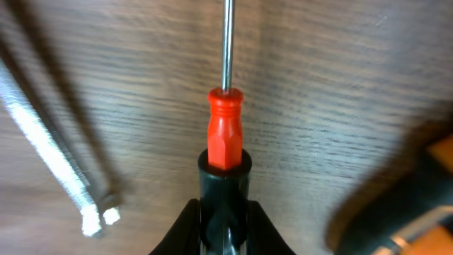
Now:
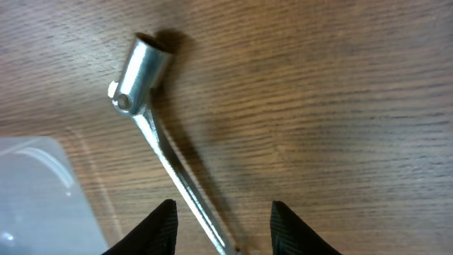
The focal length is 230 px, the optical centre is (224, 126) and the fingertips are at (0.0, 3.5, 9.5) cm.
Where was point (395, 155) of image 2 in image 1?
[300, 122]
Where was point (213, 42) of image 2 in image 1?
out of view
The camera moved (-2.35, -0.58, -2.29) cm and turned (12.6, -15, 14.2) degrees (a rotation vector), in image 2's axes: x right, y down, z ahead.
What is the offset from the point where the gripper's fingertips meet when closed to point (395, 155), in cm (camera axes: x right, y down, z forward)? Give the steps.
Match in image 1: (300, 122)
Lens distortion: small, but the parallax is too slight for a reliable depth
Estimated depth ≈ 10.2 cm
Right of the camera = (x - centre x) × depth / focal length = (395 - 224) × 10.2 / 230 = 7.6 cm
Down from the camera = (y - centre y) × depth / focal length = (155 - 126) × 10.2 / 230 = 1.3 cm
Offset = (right, down, depth) - fingertips = (7.6, 1.3, 10.2) - (0.0, 3.5, 9.5) = (7.6, -2.2, 0.7) cm
If I closed now, would that point be between the fingertips? no
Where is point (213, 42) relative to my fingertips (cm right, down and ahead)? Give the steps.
Match in image 1: out of view, so can't triangulate
Estimated depth ≈ 9.6 cm
Right of the camera = (x - centre x) × depth / focal length = (213 - 224) × 9.6 / 230 = -0.5 cm
Down from the camera = (y - centre y) × depth / focal length = (42 - 126) × 9.6 / 230 = -3.5 cm
Offset = (right, down, depth) - fingertips = (-0.5, -3.5, 9.6) - (0.0, 3.5, 9.5) = (-0.5, -7.0, 0.1) cm
If I closed now, would that point be between the fingertips? no
